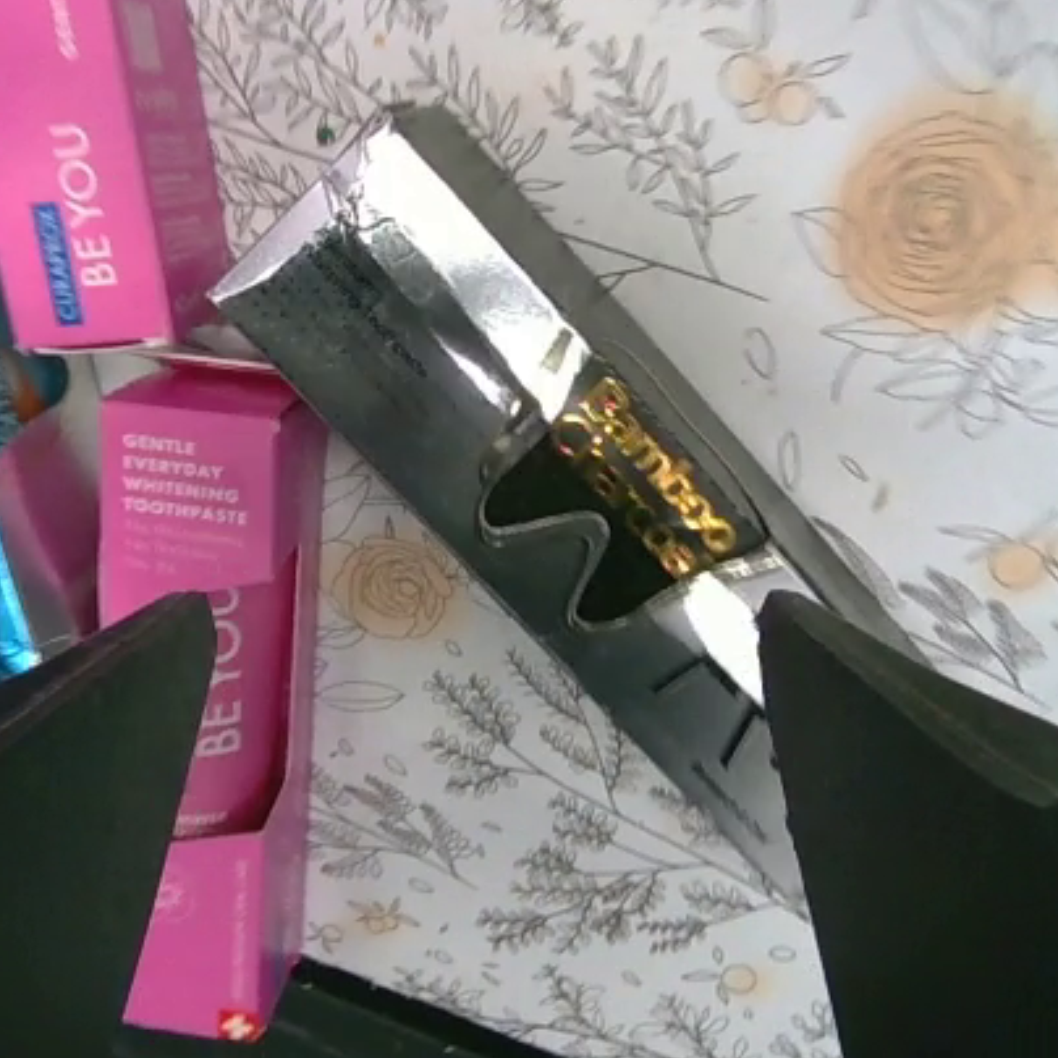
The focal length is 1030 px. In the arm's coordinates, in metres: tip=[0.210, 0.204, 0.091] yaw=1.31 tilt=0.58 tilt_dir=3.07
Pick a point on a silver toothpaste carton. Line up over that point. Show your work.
Silver toothpaste carton: at (417, 302)
Where the gripper would land: (513, 517)
Gap right in the picture ≈ -0.016 m
Gap up in the picture ≈ 0.040 m
Picture right, in the arm's axes = (cos(yaw), sin(yaw)) = (cos(1.31), sin(1.31)) = (0.258, 0.966)
Picture up, in the arm's axes = (-sin(yaw), cos(yaw)) = (-0.966, 0.258)
Move = gap right × picture right + gap up × picture up = -0.016 × (0.258, 0.966) + 0.040 × (-0.966, 0.258) = (-0.043, -0.005) m
Goal = tip + move = (0.210, 0.204) + (-0.043, -0.005) = (0.167, 0.199) m
Length of the move = √((-0.043)² + (-0.005)²) = 0.043 m
Lined up already (within 0.02 m)? 0.043 ≥ 0.02, so no
